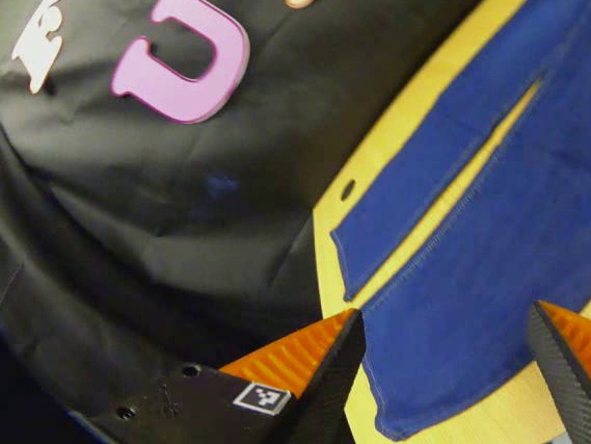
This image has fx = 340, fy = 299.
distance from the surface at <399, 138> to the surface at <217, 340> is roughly 722 mm
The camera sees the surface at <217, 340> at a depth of 831 mm.
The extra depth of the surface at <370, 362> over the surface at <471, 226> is 53 mm.
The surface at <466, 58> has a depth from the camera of 491 mm.
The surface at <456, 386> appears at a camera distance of 212 mm.
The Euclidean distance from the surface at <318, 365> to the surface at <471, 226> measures 238 mm.
